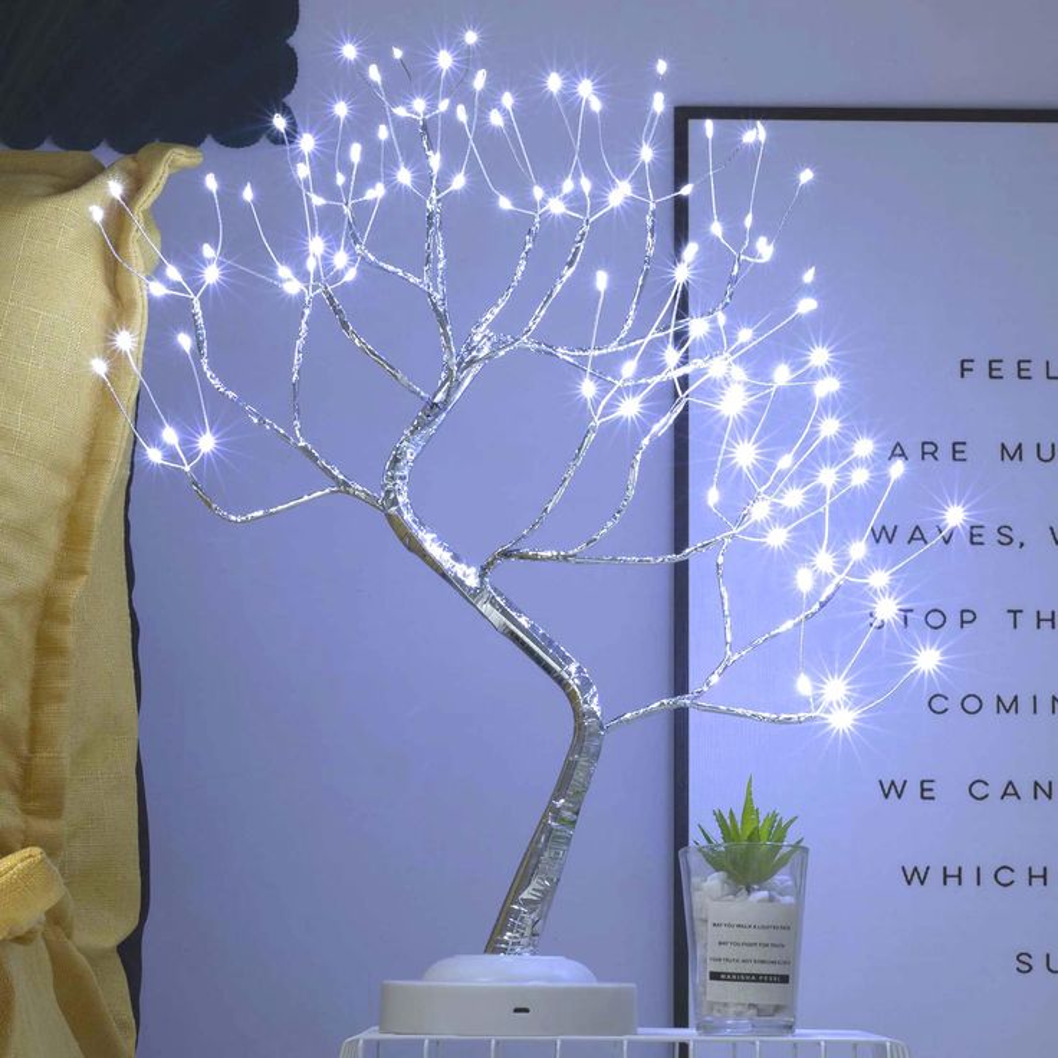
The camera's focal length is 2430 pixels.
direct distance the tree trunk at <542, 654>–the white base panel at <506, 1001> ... 16 centimeters
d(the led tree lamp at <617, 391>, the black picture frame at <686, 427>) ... 5 centimeters
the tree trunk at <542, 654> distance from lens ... 111 centimeters
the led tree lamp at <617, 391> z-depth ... 139 centimeters
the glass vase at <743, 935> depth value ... 106 centimeters
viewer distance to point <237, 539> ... 138 centimeters
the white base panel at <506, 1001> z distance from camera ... 103 centimeters
